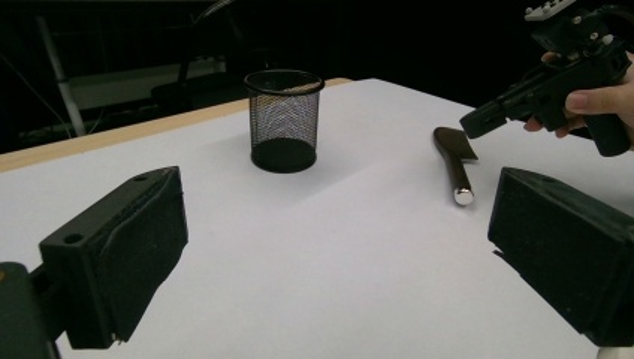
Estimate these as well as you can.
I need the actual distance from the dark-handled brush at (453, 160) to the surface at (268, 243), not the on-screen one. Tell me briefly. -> I get 254 millimeters.
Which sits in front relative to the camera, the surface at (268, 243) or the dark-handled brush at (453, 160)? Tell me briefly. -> Closer: the surface at (268, 243)
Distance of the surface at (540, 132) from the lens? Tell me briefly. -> About 543 millimeters from the camera.
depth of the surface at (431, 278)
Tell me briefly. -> It's about 263 millimeters away.
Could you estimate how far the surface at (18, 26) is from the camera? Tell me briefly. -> The depth is 1460 millimeters.
